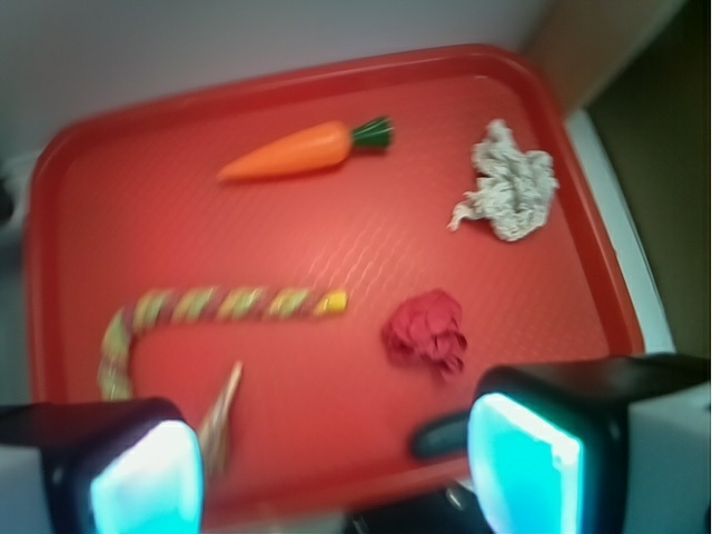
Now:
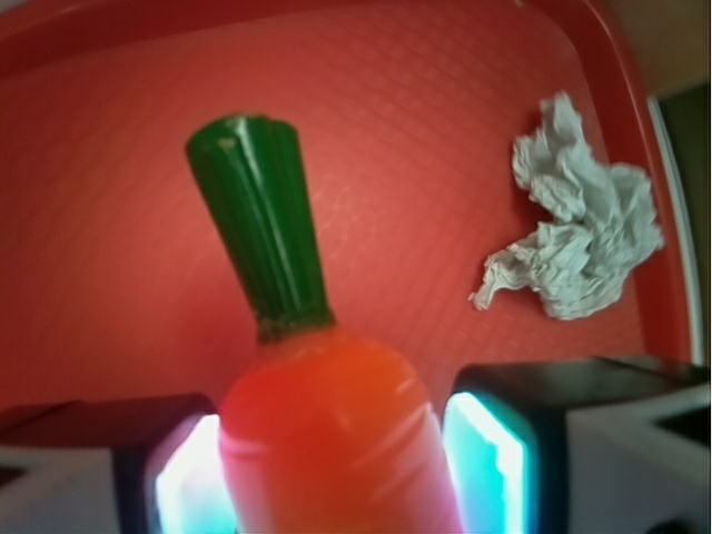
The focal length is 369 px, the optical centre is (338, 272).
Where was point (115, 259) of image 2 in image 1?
[268, 198]
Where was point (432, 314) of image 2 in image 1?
[425, 232]
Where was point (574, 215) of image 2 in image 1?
[503, 175]
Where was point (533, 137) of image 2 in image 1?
[483, 142]
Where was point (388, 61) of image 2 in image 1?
[403, 112]
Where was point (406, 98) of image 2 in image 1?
[412, 128]
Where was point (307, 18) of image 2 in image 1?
[363, 95]
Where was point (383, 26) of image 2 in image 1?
[400, 96]
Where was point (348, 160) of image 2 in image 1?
[381, 157]
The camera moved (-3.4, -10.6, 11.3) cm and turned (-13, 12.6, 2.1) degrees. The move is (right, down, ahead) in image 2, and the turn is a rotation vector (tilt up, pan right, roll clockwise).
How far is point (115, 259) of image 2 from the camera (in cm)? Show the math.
In image 1: (268, 198)
Lens distortion: small
With the camera's turn undone = (268, 198) rotated by (13, -12.6, -2.1) degrees = (164, 100)
Shift in y = 100 - 259 = -159 px
Pixels from centre = 100 - 272 = -172 px
Depth = (focal length × move down - pixels from centre × move ahead) / shift = (369 × (-10.6) - (-172) × 11.3) / (-159) = (-3911.4 - (-1943.6)) / (-159) = -1967.8 / (-159) = 12.4 cm
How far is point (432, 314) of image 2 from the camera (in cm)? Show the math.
In image 1: (425, 232)
Lens distortion: small
With the camera's turn undone = (425, 232) rotated by (13, -12.6, -2.1) degrees = (341, 144)
Shift in y = 144 - 314 = -170 px
Pixels from centre = 144 - 272 = -128 px
Depth = (focal length × move down - pixels from centre × move ahead) / shift = (369 × (-10.6) - (-128) × 11.3) / (-170) = (-3911.4 - (-1446.4)) / (-170) = -2465 / (-170) = 14.5 cm
